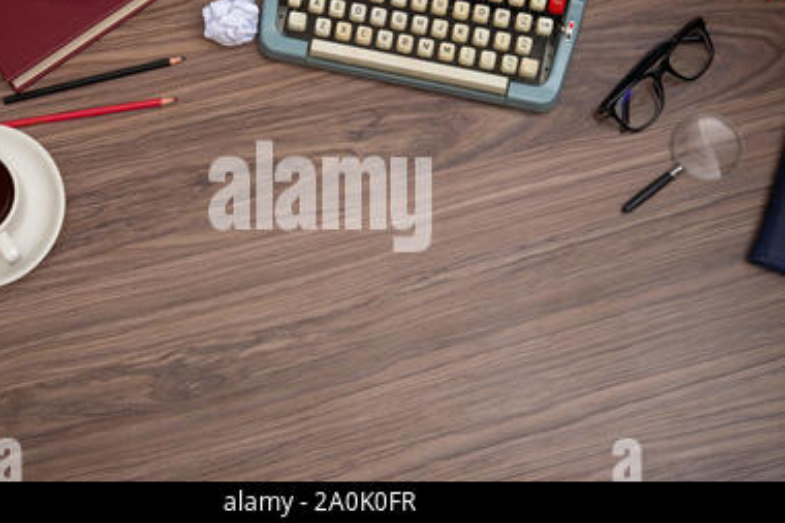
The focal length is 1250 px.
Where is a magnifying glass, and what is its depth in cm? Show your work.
Position in the image: (699, 156)
Endpoints: (624, 207), (736, 129)
Apparent size = √((736 - 624)² + (207 - 129)²) = 136 px
Actual size ≈ 12.1 cm
Distance from the camera = focal length × actual size / apparent size = 1250 × 12.1 / 136 = 111.2 cm
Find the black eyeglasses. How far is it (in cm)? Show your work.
Position in the image: (651, 73)
Endpoints: (602, 118), (707, 32)
Apparent size = √((707 - 602)² + (118 - 32)²) = 136 px
Actual size ≈ 12.2 cm
Distance from the camera = focal length × actual size / apparent size = 1250 × 12.2 / 136 = 112.1 cm
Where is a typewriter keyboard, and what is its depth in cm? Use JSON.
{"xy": [418, 21], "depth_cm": 109.2}
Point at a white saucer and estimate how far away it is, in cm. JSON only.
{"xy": [21, 228], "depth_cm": 108.0}
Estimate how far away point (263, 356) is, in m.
1.091
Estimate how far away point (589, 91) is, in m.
1.119
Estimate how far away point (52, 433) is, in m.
1.081
